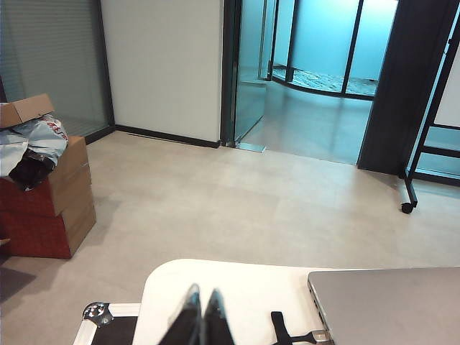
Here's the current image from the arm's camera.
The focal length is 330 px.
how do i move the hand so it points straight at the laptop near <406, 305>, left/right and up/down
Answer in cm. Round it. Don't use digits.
Right by twenty centimetres / down by twenty-four centimetres
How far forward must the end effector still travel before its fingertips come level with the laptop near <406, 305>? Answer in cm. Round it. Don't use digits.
Nineteen centimetres
